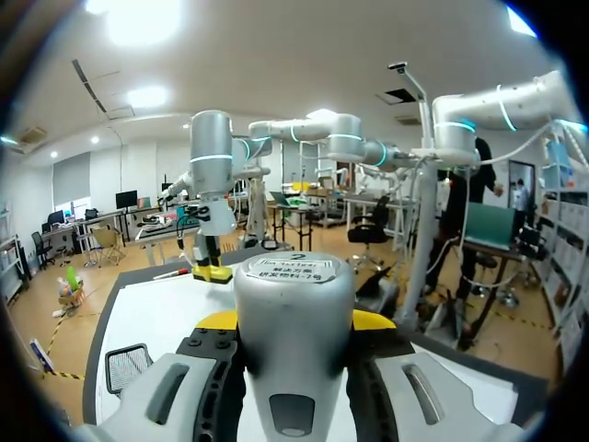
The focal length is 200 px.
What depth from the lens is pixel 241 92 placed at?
2598 mm

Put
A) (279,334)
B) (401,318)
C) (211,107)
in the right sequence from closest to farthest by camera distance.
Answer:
(279,334) → (401,318) → (211,107)

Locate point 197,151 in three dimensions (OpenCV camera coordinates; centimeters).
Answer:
(-21.7, -16.3, 35.1)

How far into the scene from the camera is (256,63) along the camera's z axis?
179.8 centimetres

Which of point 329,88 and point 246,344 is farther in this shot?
point 329,88

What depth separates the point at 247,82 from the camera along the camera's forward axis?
2.277 metres

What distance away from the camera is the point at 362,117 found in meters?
3.749

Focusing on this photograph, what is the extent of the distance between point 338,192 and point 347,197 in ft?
2.858

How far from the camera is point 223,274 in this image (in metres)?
0.453

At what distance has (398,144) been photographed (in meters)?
4.061

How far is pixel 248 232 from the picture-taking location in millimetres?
2489

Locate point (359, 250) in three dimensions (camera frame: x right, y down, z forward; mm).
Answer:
(959, 352, 3011)

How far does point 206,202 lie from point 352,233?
2.071m

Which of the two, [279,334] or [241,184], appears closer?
[279,334]

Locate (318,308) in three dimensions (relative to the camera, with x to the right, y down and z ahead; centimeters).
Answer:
(0.7, 2.8, 6.3)

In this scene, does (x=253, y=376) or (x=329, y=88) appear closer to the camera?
(x=253, y=376)

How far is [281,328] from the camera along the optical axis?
63mm

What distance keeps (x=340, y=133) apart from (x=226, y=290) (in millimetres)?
634

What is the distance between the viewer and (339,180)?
521.3cm

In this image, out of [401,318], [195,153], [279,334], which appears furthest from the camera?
[401,318]

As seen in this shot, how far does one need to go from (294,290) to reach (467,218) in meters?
1.011

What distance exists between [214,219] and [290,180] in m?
4.911
